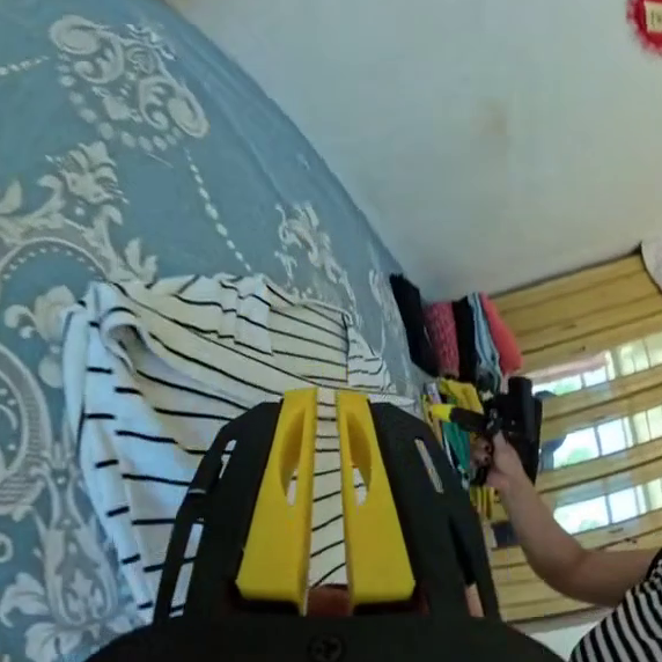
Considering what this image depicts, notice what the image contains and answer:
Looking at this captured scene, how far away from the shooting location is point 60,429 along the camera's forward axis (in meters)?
0.131

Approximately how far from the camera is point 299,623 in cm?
4.1

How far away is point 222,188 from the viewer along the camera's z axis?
370 mm

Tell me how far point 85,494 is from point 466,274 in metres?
1.738

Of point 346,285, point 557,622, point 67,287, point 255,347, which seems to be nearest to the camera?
point 67,287

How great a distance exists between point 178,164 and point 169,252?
0.409ft

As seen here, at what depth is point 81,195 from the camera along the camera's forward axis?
0.192 metres

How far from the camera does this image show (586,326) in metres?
1.510

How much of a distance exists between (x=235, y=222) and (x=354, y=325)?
278 millimetres

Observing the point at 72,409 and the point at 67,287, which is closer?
the point at 72,409

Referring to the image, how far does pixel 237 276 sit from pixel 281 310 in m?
0.069

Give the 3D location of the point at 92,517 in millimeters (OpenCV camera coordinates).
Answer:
(-129, 92, 123)

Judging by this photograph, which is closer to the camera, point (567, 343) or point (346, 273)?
point (346, 273)

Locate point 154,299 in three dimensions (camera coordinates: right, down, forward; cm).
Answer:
(-12.4, -2.7, 21.2)

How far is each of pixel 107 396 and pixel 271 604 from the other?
0.504 feet

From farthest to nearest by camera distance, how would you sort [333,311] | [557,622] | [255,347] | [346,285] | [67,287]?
[557,622] → [346,285] → [333,311] → [255,347] → [67,287]

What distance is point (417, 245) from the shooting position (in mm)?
1327

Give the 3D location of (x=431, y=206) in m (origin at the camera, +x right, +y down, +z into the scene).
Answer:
(0.355, -0.458, 1.118)

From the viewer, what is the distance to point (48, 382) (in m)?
0.135

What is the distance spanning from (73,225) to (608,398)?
2.112 m

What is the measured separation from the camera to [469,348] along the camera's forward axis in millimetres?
1372

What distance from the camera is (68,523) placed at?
111 mm

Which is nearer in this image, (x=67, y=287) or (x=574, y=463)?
(x=67, y=287)
